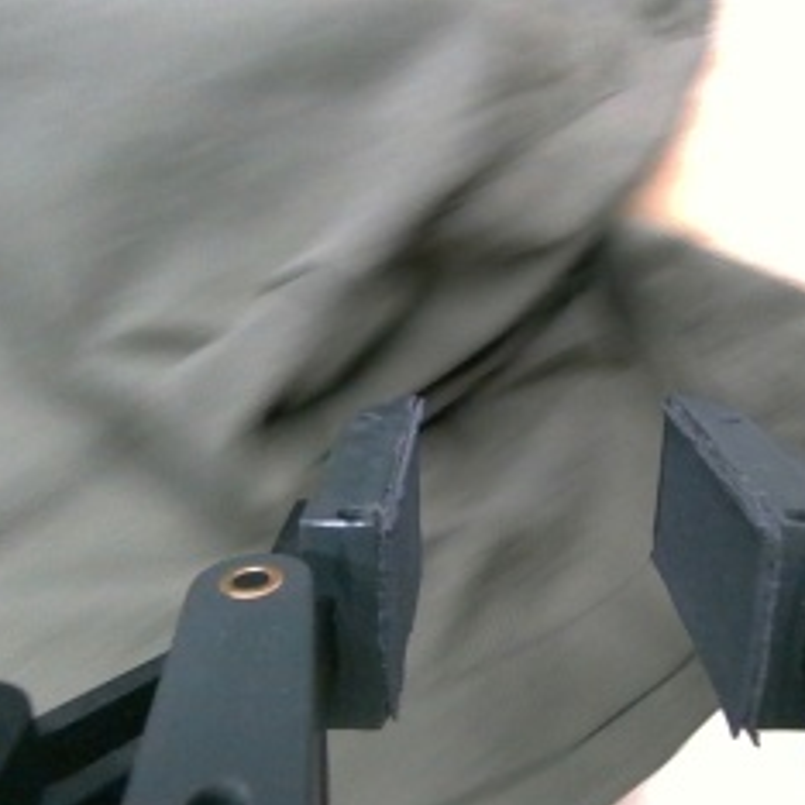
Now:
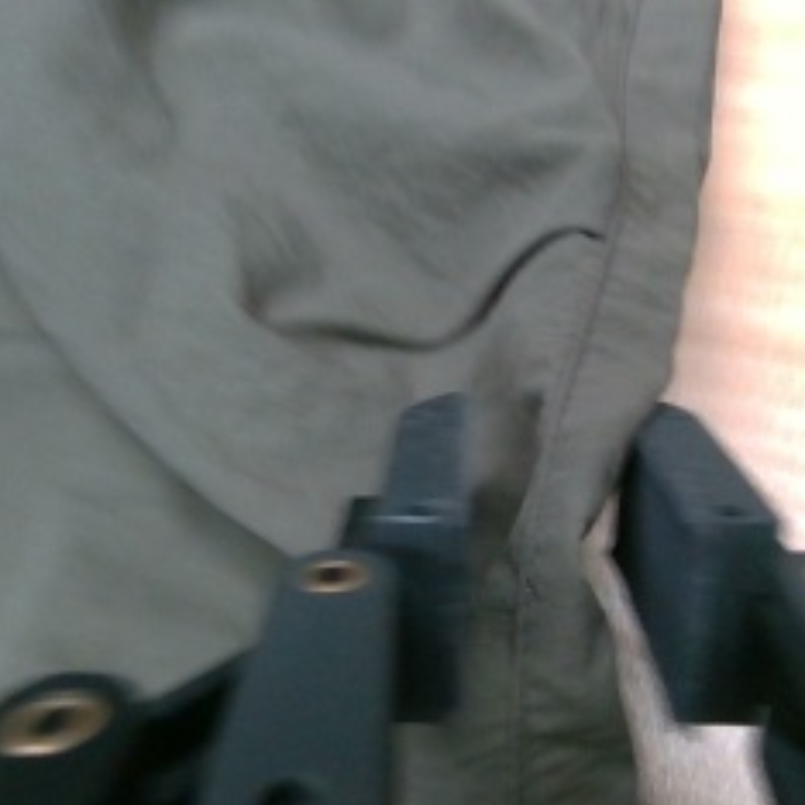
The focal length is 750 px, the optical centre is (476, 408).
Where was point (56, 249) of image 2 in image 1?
[130, 399]
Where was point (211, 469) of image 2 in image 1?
hidden
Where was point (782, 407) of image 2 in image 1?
out of view
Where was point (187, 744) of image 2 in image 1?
on the gripper
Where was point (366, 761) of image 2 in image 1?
on the gripper
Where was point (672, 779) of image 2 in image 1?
out of view
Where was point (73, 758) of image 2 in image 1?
on the gripper
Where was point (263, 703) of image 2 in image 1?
on the gripper
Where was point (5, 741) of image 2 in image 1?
on the gripper
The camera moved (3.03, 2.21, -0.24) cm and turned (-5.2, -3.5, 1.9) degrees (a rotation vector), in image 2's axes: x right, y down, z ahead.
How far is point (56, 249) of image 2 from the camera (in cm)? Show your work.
Same point in image 1: (130, 399)
Lens distortion: small
Corrected for the turn = (130, 399) rotated by (5.2, 3.5, -1.9) degrees = (182, 342)
Parallax in x = 182 - 56 = 126 px
Pixels from centre = 182 - 476 = -294 px
Depth = (focal length * move right - pixels from centre * move ahead) / parallax = (750 * 3.03 - (-294) * (-0.24)) / 126 = (2272.5 - 70.56) / 126 = 2201.94 / 126 = 17.5 cm
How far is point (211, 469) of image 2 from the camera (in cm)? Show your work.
Same point in image 1: hidden, so can't triangulate
Depth: about 14.1 cm
